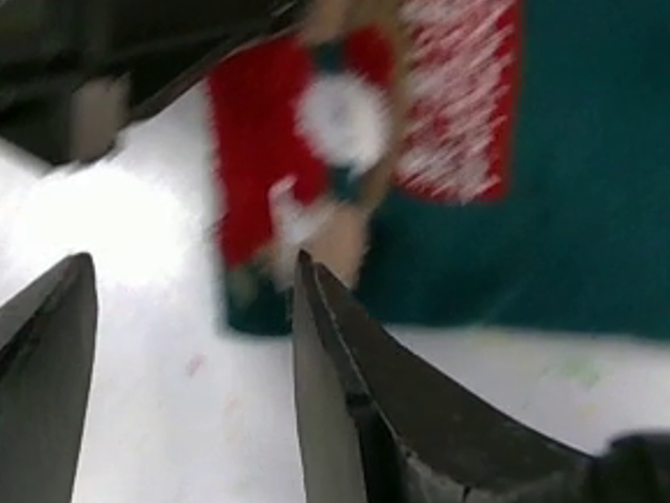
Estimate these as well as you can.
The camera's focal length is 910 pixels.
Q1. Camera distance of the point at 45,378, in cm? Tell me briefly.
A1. Measured from the camera, the point at 45,378 is 11.2 centimeters away.

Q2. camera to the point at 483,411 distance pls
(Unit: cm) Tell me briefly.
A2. The distance between the lens and the point at 483,411 is 8.9 centimeters.

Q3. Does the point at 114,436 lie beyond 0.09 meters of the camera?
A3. yes

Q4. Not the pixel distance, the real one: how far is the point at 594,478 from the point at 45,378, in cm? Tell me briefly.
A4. distance from the point at 594,478 to the point at 45,378 is roughly 8.9 centimeters

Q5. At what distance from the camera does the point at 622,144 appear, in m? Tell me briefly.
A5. Relative to the camera, the point at 622,144 sits at a depth of 0.177 meters.

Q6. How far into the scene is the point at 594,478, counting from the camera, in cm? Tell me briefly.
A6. From where the picture was taken, the point at 594,478 is about 3.7 centimeters away.

